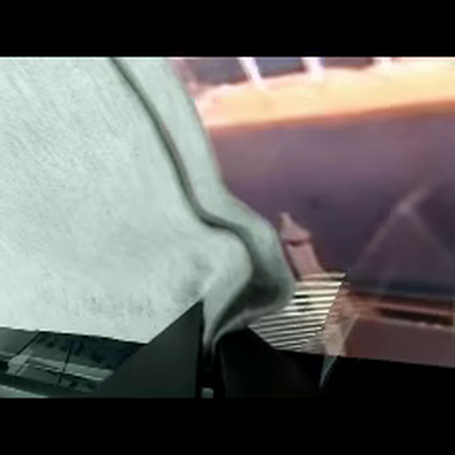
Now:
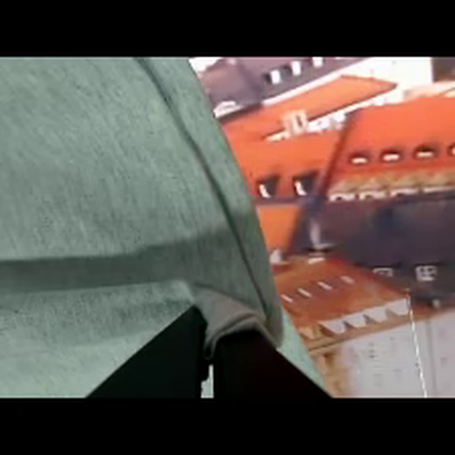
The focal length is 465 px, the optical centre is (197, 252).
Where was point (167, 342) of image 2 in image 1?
on the gripper
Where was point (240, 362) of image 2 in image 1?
on the gripper
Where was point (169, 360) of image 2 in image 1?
on the gripper
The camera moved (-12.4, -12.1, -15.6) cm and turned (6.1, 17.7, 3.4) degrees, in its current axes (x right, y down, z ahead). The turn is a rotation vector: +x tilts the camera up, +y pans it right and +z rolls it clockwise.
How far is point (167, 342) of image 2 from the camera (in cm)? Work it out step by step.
In image 1: it moves with the camera, so can't triangulate
Depth ≈ 12.7 cm
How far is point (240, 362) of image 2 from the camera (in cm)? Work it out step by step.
In image 1: it moves with the camera, so can't triangulate
Depth ≈ 11.5 cm
